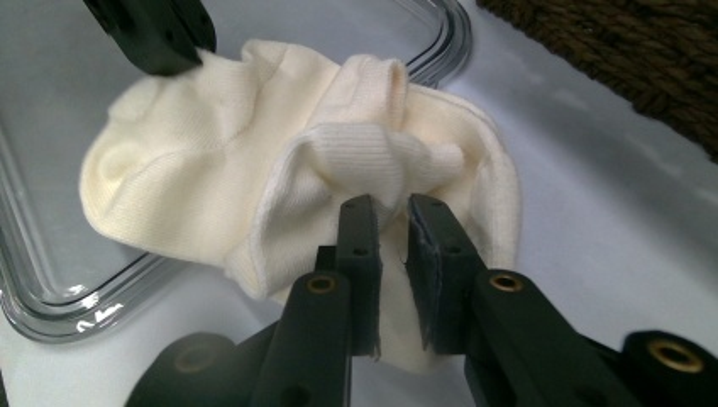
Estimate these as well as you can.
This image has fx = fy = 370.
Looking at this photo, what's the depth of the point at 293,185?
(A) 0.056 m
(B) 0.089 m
(B) 0.089 m
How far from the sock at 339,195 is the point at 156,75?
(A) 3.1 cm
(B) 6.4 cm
(B) 6.4 cm
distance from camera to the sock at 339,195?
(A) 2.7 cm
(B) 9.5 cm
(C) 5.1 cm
(B) 9.5 cm
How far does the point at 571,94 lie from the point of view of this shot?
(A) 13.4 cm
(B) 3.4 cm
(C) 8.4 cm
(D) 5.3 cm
(A) 13.4 cm
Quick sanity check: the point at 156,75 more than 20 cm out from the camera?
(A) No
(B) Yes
(A) No
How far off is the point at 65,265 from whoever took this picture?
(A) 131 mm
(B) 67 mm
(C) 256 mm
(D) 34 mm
(A) 131 mm
